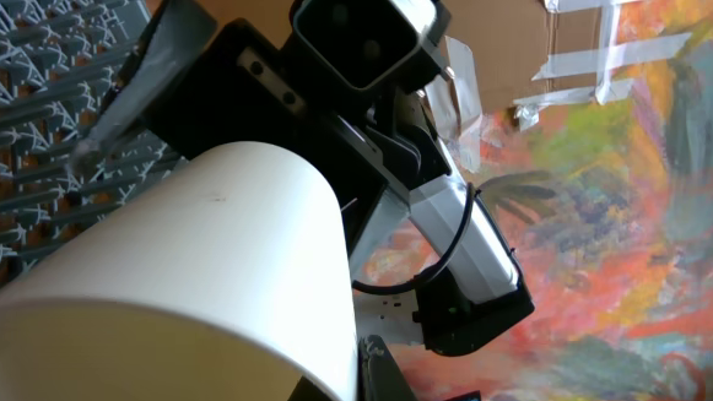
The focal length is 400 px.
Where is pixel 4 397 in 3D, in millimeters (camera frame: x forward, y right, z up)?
(81, -74, -41)

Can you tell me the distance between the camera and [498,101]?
90.6cm

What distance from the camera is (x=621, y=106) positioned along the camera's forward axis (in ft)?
3.060

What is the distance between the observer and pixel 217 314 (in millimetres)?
59

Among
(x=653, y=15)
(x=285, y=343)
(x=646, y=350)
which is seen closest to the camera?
(x=285, y=343)

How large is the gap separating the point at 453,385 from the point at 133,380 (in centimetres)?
159.5

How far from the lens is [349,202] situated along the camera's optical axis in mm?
209

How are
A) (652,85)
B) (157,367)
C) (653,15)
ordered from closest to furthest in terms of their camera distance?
(157,367)
(653,15)
(652,85)

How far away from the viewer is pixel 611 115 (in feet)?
3.101

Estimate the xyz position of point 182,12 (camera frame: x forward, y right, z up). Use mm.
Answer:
(153, -67, 72)

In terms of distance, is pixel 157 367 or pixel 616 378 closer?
pixel 157 367

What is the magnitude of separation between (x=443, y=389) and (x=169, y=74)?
1.600 m

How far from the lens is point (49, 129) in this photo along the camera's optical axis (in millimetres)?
404

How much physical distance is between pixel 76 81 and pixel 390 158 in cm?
39.3

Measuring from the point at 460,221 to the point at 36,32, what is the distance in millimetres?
476

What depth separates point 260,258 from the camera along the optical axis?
76mm

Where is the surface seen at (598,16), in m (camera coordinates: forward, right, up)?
(0.819, 0.494, 0.376)

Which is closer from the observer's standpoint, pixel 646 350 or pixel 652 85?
pixel 652 85

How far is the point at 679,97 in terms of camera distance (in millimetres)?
927

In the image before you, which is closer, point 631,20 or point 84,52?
point 84,52

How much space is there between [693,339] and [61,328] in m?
1.886

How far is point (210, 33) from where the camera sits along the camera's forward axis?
0.162 m

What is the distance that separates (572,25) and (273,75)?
33.56 inches
